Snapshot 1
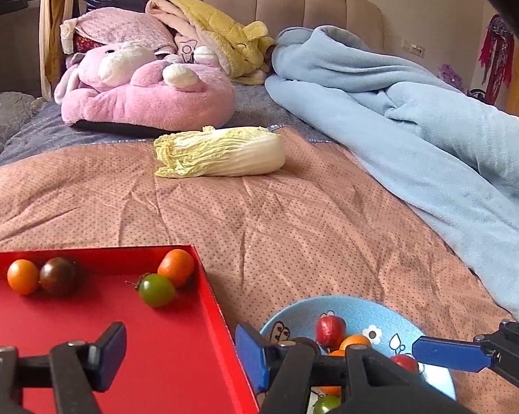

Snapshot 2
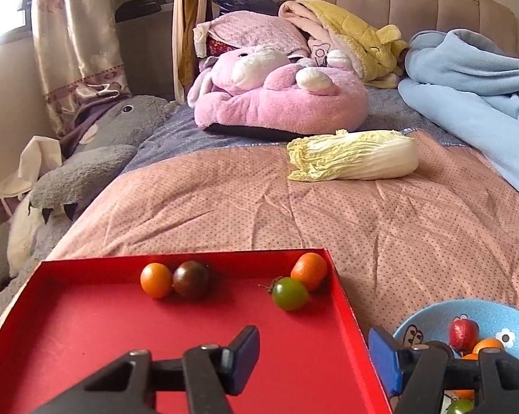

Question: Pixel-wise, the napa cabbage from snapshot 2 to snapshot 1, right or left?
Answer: left

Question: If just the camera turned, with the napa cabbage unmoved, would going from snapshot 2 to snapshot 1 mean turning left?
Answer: no

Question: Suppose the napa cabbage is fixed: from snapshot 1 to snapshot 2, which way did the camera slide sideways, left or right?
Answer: left

